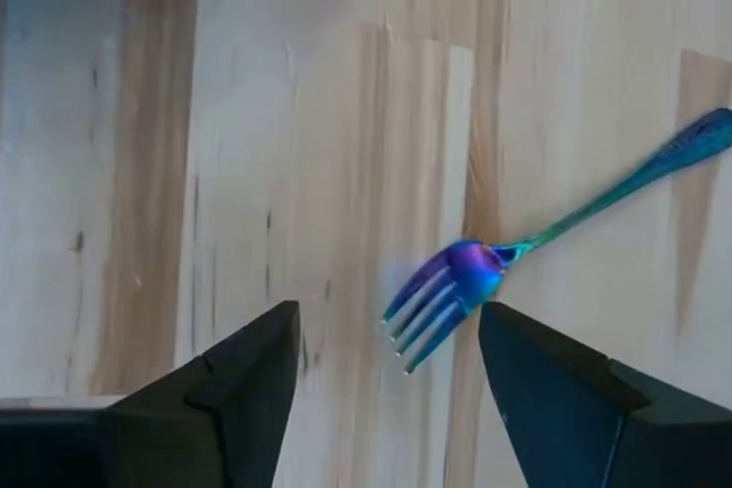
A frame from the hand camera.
I need to move sideways to line up with the fork at (457,279), and the move is 2.1 centimeters right.
The lateral shift required before the jaws line up with the teal handle at (704,140) is 13.1 centimeters right.
The range from the camera to the teal handle at (704,140) is 17.9 centimeters.
The range from the camera to the fork at (457,279) is 14.3 centimeters.
